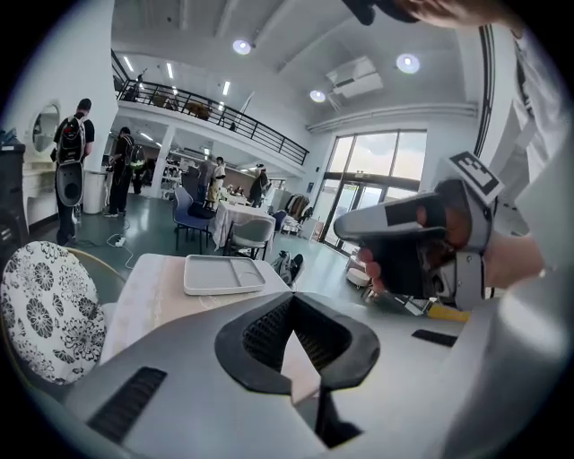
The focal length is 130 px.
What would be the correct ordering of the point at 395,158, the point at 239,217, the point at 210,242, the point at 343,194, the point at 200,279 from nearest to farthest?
the point at 200,279, the point at 239,217, the point at 210,242, the point at 395,158, the point at 343,194

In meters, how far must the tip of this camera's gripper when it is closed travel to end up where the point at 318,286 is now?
2.165

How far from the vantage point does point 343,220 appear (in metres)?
0.130

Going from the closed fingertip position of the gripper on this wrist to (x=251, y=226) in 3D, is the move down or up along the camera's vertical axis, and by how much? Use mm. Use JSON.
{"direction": "up", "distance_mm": 76}

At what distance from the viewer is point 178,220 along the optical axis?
1.415m

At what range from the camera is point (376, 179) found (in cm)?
357.0

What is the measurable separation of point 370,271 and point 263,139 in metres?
5.397

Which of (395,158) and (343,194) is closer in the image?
(395,158)

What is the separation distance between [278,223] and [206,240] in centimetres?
129.4

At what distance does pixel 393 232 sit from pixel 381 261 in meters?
0.039

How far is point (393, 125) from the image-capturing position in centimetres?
295.1

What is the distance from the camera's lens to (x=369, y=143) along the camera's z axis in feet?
12.540

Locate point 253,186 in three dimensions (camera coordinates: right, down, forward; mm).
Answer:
(-903, -1044, 3246)

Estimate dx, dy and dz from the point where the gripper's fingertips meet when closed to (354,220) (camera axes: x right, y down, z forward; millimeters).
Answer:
(54, -61, 12)

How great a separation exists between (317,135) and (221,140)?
4008mm

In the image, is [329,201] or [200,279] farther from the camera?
[329,201]

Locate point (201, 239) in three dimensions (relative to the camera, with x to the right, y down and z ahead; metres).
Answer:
(-1.162, 0.149, 1.601)

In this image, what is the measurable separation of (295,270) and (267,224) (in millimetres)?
803

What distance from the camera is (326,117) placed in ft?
15.167

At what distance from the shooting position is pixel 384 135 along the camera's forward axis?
11.135 ft

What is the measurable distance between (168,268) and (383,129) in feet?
18.921

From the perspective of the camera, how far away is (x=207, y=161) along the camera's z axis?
9.771 feet

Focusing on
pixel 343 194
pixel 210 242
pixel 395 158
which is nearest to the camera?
pixel 210 242

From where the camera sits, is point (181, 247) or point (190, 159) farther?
point (190, 159)

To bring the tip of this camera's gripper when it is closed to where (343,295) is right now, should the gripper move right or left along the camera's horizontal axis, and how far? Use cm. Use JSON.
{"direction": "right", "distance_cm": 86.2}

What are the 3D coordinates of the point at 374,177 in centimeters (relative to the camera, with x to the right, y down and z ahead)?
(259.5, -155.2, 361.3)

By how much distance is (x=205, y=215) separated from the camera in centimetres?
191.9
